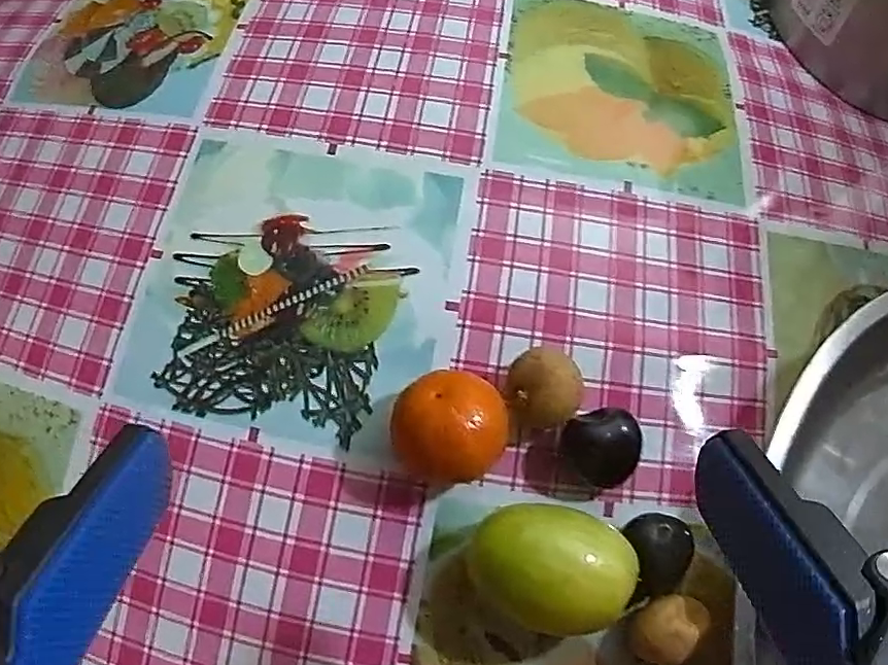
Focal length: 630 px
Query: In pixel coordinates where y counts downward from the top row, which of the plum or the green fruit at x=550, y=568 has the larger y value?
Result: the green fruit
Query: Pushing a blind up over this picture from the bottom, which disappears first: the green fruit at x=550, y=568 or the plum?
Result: the green fruit
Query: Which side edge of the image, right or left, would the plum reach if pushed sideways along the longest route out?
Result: left
